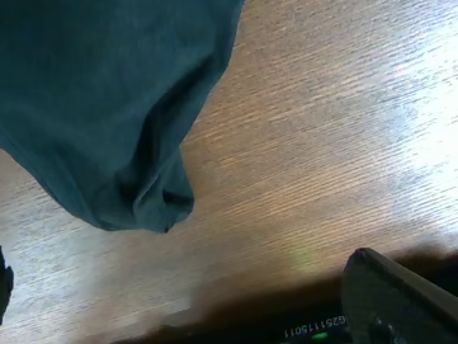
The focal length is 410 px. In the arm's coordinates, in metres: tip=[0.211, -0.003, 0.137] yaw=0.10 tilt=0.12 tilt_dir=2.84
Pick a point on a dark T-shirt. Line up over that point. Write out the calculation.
Dark T-shirt: at (22, 12)
Where the gripper would land: (205, 87)
Error right in the image ≈ -0.097 m
Error up in the image ≈ 0.039 m
Image right, in the arm's axes = (cos(yaw), sin(yaw)) = (cos(0.10), sin(0.10)) = (0.995, 0.100)
Image up, in the arm's axes = (-sin(yaw), cos(yaw)) = (-0.100, 0.995)
Move = error right × image right + error up × image up = -0.097 × (0.995, 0.100) + 0.039 × (-0.100, 0.995) = (-0.100, 0.029) m
Target = tip + move = (0.211, -0.003) + (-0.100, 0.029) = (0.111, 0.026) m
Distance to move = √((-0.100)² + 0.029²) = 0.104 m
Lined up already (within 0.02 m)? 0.104 ≥ 0.02, so no
